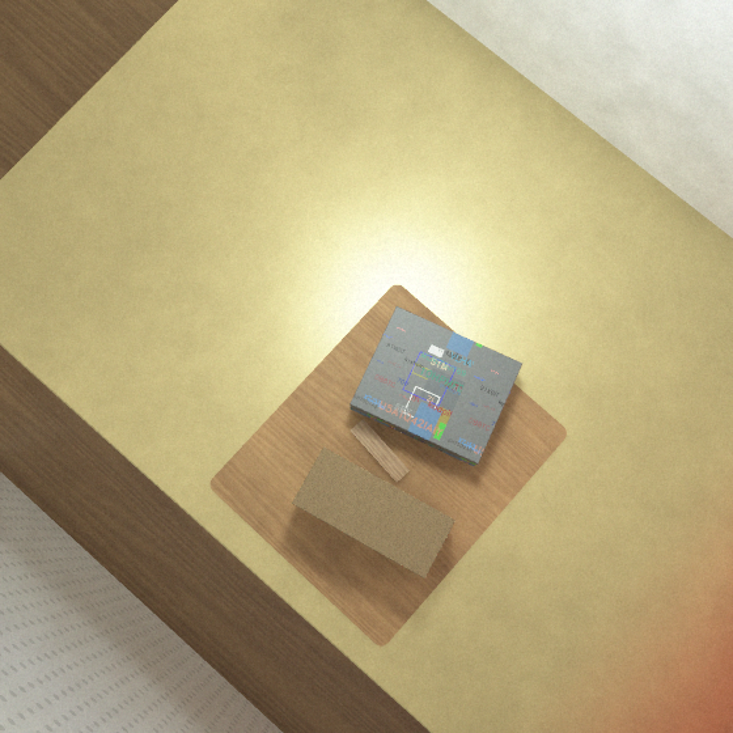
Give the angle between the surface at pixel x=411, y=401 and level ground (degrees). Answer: 0
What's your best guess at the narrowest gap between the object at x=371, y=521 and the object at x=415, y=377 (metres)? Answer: 0.066
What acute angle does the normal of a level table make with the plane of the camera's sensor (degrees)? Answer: 80
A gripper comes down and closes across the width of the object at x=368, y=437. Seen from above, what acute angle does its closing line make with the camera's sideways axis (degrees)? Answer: 43
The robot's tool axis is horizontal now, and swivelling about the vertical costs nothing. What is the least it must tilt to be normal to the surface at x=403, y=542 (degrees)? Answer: 90
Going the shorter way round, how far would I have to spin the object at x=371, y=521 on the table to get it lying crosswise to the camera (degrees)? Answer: 29
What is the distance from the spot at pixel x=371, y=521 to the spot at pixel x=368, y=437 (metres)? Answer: 0.134
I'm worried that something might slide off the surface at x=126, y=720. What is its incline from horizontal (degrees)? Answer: 90
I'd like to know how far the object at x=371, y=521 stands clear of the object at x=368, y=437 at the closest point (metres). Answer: 0.010
